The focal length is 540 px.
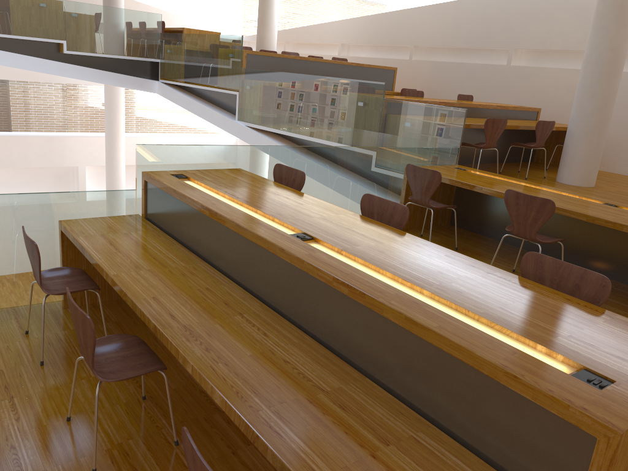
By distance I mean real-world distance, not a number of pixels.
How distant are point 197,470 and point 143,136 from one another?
1437 cm

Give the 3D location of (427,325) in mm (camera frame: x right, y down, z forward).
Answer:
(368, 293, 1761)

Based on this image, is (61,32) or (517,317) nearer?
(517,317)

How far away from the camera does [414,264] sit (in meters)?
2.34

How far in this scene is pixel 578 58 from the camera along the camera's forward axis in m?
8.21

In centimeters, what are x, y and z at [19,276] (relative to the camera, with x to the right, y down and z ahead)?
(-192, 27, 356)

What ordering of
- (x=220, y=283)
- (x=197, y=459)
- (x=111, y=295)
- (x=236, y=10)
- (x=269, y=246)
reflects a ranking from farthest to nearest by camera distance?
(x=236, y=10), (x=111, y=295), (x=220, y=283), (x=269, y=246), (x=197, y=459)

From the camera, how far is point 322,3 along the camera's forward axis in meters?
12.7

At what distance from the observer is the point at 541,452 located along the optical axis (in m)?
1.49

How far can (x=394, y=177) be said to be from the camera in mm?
5050

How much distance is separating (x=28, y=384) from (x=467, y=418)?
7.38 feet

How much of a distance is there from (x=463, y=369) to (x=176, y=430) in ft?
4.94

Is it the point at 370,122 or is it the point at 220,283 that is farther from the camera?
the point at 370,122

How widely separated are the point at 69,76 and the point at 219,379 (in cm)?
860

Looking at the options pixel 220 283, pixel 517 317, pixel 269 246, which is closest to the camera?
pixel 517 317

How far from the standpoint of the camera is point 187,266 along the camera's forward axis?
2.93 m

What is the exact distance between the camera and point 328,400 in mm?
1851

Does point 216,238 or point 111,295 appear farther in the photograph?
point 111,295

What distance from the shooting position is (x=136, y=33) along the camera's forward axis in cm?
943

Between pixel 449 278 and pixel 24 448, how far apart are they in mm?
1953

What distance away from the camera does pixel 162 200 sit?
11.4 feet

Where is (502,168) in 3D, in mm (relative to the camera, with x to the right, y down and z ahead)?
(2485, -885, 7167)

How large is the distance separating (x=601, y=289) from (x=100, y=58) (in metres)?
9.36
